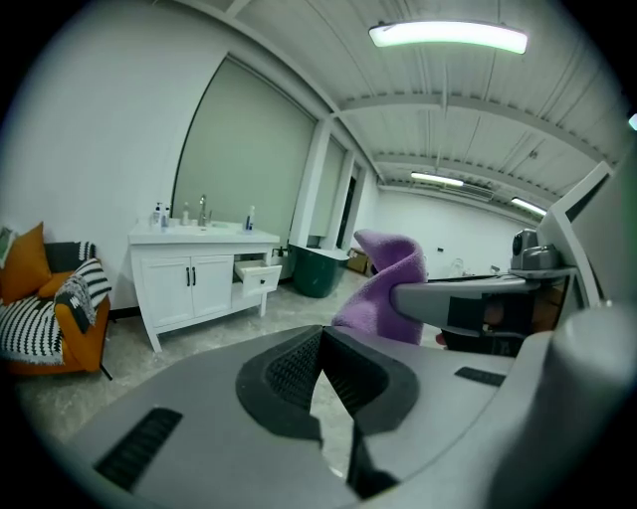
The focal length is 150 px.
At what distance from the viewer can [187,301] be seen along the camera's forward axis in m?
0.757

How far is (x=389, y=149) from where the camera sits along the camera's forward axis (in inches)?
109.25

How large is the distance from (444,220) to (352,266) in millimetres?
3098

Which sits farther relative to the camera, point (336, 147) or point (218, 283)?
point (336, 147)

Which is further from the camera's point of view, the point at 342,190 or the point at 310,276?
the point at 342,190

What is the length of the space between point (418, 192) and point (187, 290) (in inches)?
201.93

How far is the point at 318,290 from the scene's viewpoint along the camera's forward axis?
1904mm

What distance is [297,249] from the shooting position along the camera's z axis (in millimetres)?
1751

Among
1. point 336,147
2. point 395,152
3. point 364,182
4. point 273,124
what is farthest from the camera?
point 364,182

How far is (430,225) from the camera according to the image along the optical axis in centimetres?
382.6

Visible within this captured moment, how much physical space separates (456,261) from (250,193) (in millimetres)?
4847

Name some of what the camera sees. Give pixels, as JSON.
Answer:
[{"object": "cloth", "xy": [383, 291]}]

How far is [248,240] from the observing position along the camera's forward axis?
99.7cm

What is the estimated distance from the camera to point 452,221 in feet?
11.390

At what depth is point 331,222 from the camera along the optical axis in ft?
10.015

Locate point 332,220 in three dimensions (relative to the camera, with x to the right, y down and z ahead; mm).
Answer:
(254, -677, 3043)

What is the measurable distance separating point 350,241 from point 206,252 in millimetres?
3275

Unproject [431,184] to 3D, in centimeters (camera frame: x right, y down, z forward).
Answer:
(318.0, -197.4, 352.3)
